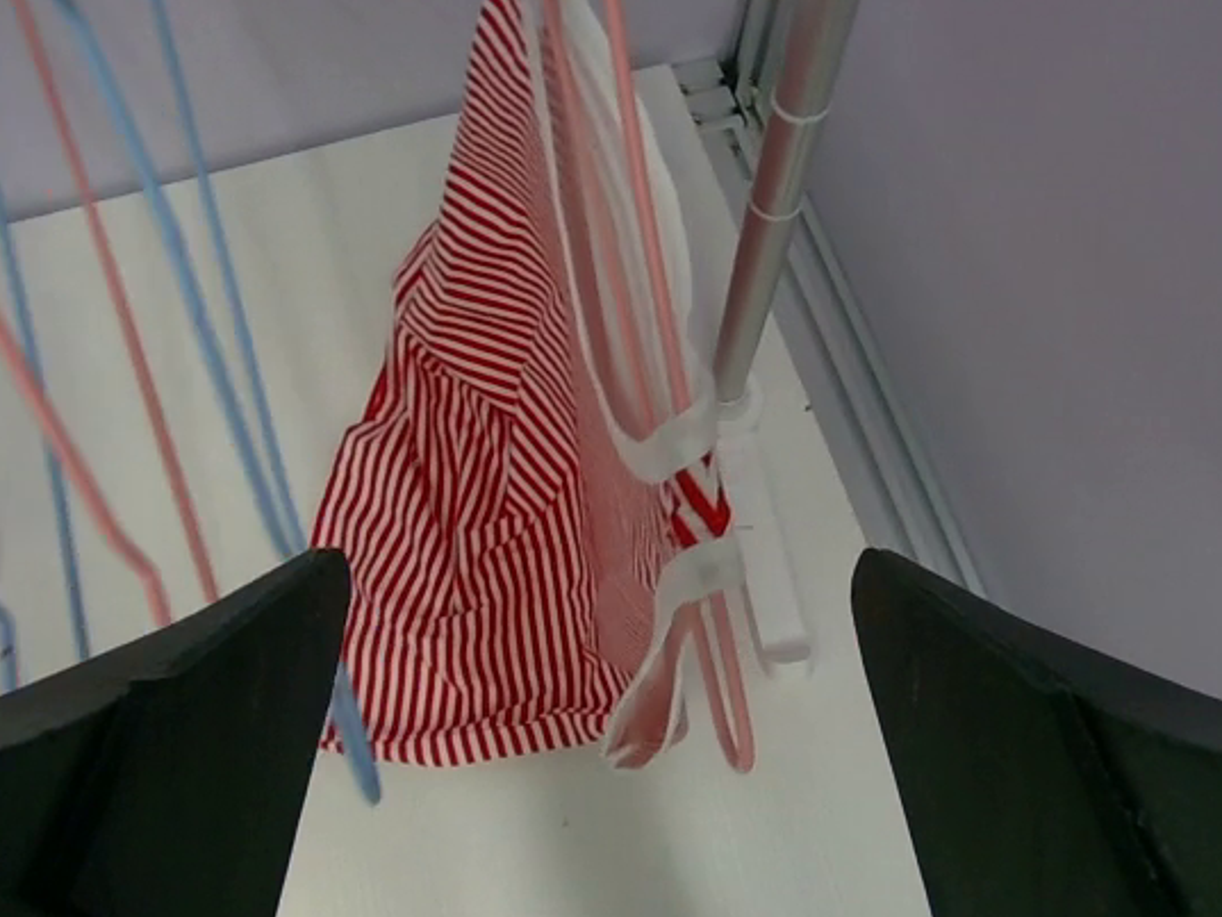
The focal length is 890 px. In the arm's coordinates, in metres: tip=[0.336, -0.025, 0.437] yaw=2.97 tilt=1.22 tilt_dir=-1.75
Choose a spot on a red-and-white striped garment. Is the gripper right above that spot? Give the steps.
Red-and-white striped garment: pixel (490, 517)
Where the gripper would land: (597, 719)
Gap right in the image ≈ -0.069 m
Gap up in the image ≈ 0.126 m
Image right, in the arm's axes = (cos(yaw), sin(yaw)) = (cos(2.97), sin(2.97)) = (-0.985, 0.171)
Image up, in the arm's axes = (-sin(yaw), cos(yaw)) = (-0.171, -0.985)
Move = gap right · image right + gap up · image up = -0.069 · (-0.985, 0.171) + 0.126 · (-0.171, -0.985) = (0.046, -0.136) m
Goal = tip + move = (0.336, -0.025) + (0.046, -0.136) = (0.382, -0.161) m
Length of the move = √(0.046² + (-0.136)²) = 0.144 m
Lined up (within 0.02 m)? 0.144 ≥ 0.02, so no
